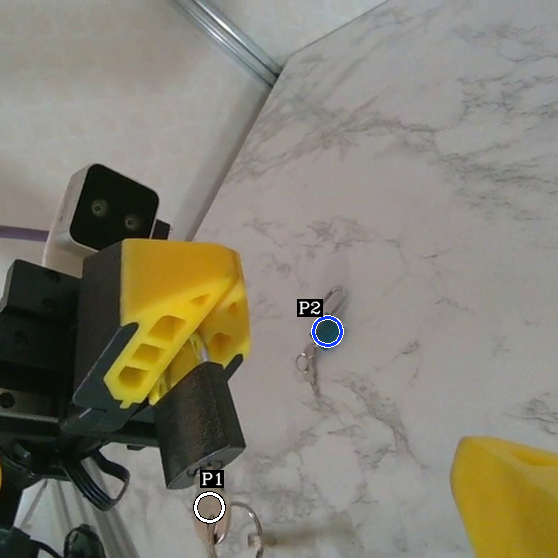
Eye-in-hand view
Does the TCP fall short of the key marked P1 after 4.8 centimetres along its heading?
No
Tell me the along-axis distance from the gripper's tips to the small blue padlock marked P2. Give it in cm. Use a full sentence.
The remaining forward travel before the fingers are even with the small blue padlock marked P2 is 24.8 centimetres.
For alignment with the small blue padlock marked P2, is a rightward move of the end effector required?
Yes
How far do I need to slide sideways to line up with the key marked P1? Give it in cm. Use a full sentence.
The horizontal offset in the image from the tool tip to the key marked P1 is 0.4 centimetres left.
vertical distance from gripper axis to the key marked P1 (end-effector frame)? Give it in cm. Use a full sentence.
In the tool frame, the up-or-down offset from the tool line to the key marked P1 is 3.9 centimetres down.
